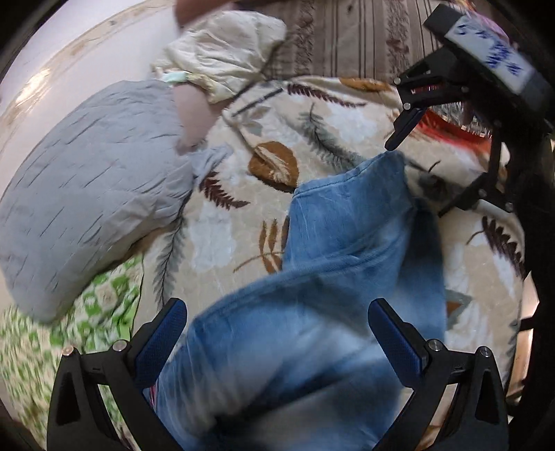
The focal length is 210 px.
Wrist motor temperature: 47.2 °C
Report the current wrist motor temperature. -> The wrist motor temperature is 47.2 °C.
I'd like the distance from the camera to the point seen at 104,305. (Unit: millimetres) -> Depth: 279mm.
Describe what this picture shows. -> Robot grippers are working with a piece of blue fabric on a leaf-patterned bed sheet, with pillows and other bedding around it.
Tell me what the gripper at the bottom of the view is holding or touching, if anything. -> Its two dark fingers are open around blue fabric, and it doesn't appear to be gripping anything.
